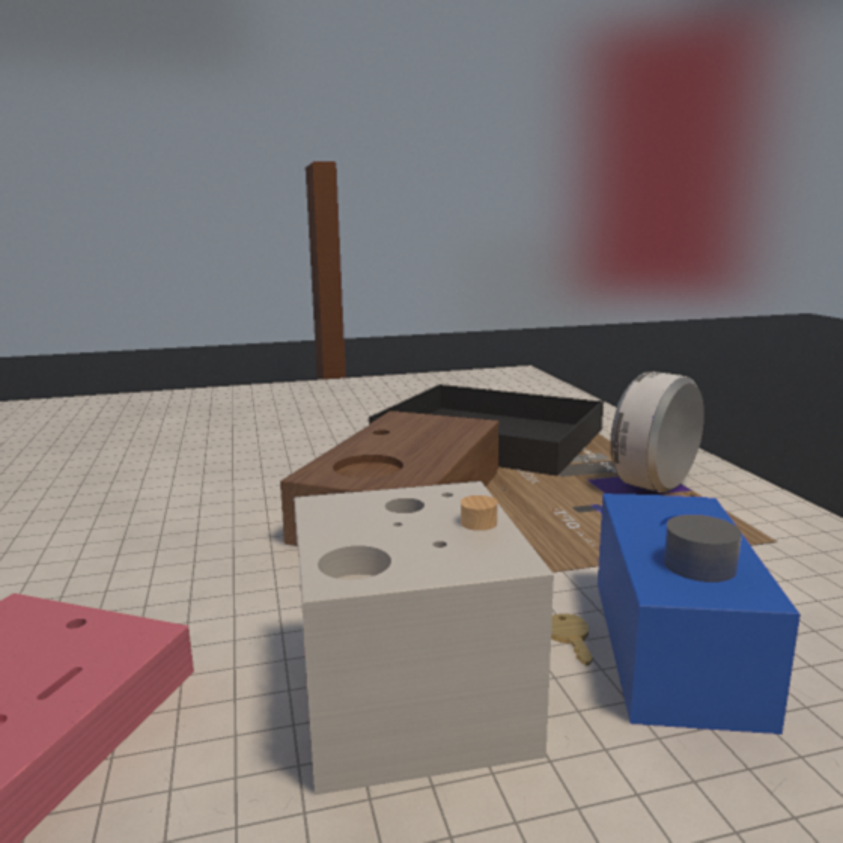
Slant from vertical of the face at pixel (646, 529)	90°
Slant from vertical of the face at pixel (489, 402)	0°
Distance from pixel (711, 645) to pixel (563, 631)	8.5 centimetres
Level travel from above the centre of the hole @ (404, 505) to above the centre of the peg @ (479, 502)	3.6 centimetres
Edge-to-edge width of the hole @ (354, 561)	2.7 centimetres
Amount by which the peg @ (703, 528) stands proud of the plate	1.7 centimetres
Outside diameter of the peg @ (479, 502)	1.5 centimetres
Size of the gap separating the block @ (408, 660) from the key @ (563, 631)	3.0 centimetres
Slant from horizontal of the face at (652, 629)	90°
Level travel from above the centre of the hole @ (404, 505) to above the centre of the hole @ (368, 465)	15.0 centimetres
